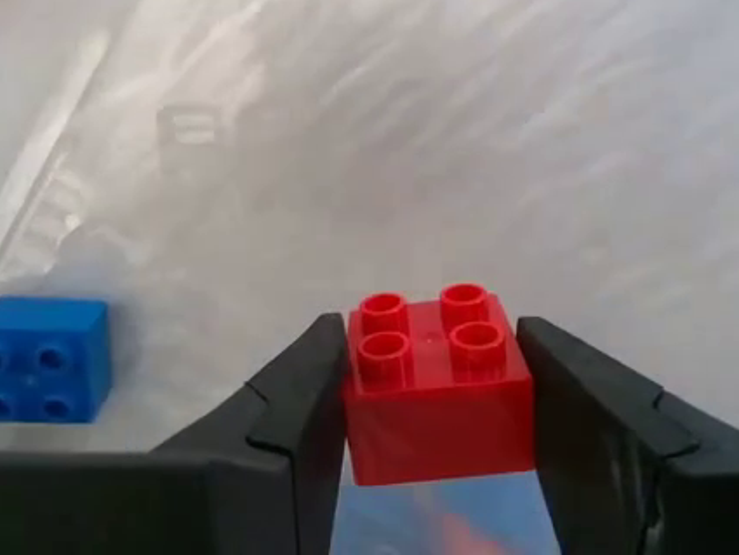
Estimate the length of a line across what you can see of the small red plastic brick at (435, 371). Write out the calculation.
Actual size ≈ 3.3 cm
Endpoints: (429, 301), (446, 478)
Size in pixels = √((446 − 429)² + (478 − 301)²) = 178 px
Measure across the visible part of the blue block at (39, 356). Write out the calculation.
Actual size ≈ 3.5 cm
Endpoints: (39, 298), (39, 421)
Size in pixels = 421 − 298 = 123 px
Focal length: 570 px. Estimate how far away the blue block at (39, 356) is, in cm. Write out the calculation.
Distance = focal length × actual size ÷ size in pixels = 570 × 3.5 ÷ 123 = 16.2 cm
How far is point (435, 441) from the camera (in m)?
0.088
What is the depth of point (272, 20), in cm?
15.3
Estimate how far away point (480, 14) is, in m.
0.158
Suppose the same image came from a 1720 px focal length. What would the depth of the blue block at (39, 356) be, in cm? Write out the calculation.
Distance = focal length × actual size ÷ size in pixels = 1720 × 3.5 ÷ 123 = 48.9 cm
